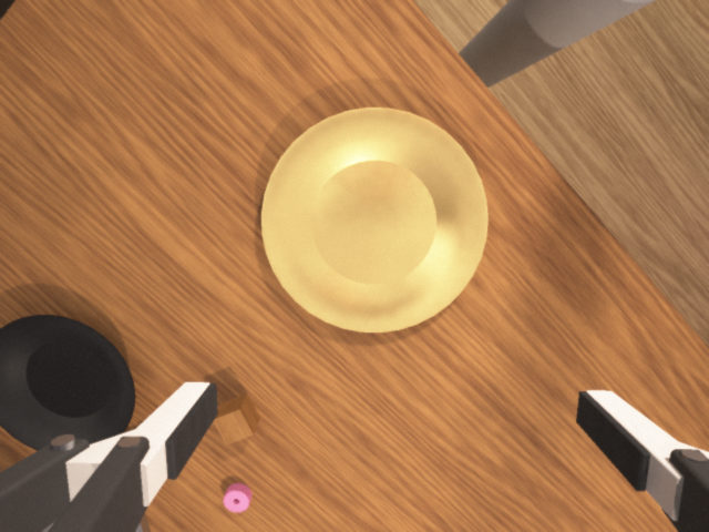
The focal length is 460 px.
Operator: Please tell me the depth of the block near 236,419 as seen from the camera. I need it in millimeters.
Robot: 457
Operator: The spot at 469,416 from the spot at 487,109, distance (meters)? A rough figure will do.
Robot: 0.31
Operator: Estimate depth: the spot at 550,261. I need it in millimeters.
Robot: 446
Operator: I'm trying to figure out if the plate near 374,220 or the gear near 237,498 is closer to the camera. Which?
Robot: plate
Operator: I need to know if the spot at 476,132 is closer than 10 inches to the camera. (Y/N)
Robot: N
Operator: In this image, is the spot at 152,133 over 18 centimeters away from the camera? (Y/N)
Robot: Y
